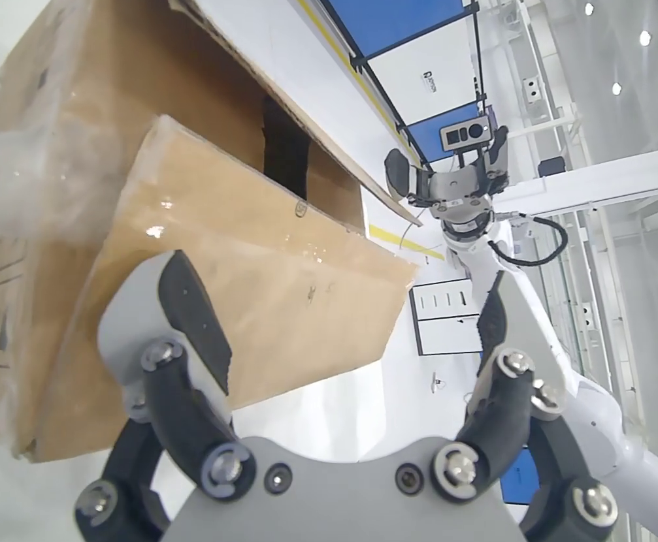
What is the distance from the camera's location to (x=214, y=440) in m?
0.070

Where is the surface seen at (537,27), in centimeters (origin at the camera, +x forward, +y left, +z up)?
(494.2, -367.9, 433.3)

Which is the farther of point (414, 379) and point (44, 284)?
point (414, 379)

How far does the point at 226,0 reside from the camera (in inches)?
53.75

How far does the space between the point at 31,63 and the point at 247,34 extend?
1702mm

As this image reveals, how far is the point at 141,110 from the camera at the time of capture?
0.151 m

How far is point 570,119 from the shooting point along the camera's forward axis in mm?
4927

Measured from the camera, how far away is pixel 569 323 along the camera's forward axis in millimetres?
5524

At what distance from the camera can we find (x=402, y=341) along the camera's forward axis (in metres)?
2.804

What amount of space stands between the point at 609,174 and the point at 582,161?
38.58 inches

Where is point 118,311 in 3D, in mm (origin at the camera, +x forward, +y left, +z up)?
(88, 59, -11)

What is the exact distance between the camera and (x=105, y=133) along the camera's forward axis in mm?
134

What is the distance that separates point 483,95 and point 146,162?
413.1cm

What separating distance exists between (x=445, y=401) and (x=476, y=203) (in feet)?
12.703

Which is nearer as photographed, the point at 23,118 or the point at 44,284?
the point at 44,284

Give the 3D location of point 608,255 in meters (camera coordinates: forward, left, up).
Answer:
(5.165, -4.975, 0.262)

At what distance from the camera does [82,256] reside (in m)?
0.120

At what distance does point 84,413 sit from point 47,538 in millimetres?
200

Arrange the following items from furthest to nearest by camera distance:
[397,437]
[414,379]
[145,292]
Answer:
[414,379] → [397,437] → [145,292]

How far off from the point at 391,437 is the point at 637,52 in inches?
249.91

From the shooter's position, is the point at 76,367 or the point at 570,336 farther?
the point at 570,336

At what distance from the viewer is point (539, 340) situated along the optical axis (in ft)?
0.284

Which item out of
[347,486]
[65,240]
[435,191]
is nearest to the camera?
[347,486]
